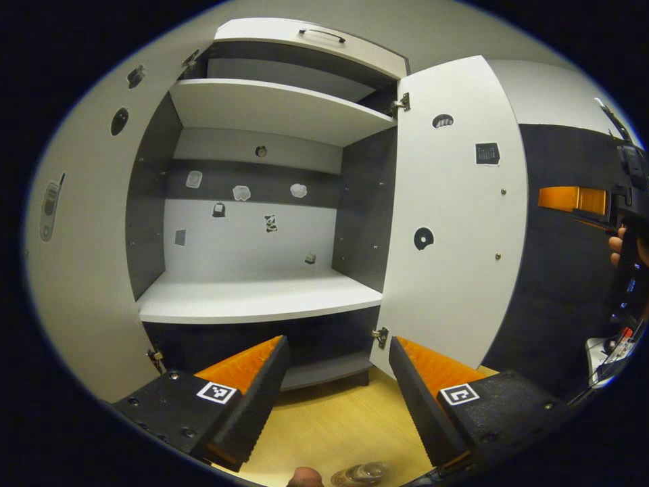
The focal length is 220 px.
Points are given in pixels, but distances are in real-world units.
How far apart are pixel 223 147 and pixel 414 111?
47.2cm

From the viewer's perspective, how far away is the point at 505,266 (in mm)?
198

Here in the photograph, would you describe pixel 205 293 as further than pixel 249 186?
No

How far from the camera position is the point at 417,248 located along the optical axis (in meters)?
0.340

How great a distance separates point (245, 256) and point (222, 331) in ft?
0.801

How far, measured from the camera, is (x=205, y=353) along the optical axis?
391 millimetres

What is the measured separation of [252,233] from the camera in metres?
0.558

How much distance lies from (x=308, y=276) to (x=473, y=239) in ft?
1.298

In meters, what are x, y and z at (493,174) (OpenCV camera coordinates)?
(0.227, -0.109, 0.213)

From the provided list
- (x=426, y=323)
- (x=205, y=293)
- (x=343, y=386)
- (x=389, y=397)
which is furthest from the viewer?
(x=343, y=386)

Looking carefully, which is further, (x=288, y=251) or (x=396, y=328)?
(x=288, y=251)

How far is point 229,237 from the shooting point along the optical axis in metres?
0.533

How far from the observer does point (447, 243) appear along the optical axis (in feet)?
0.940

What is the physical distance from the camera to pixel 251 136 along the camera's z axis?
50.2cm

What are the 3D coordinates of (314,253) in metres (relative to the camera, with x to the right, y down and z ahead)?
(-0.030, 0.033, 0.642)

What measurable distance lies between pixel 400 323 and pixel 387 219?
0.237 metres

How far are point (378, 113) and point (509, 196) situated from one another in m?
0.335

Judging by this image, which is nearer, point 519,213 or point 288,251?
point 519,213

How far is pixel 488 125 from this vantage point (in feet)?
0.667

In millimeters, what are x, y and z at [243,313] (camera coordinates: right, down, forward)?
(-123, 117, 292)

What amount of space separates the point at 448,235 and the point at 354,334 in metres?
0.367

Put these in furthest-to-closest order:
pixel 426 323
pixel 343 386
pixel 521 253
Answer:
pixel 343 386 → pixel 426 323 → pixel 521 253

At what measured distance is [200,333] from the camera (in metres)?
0.463
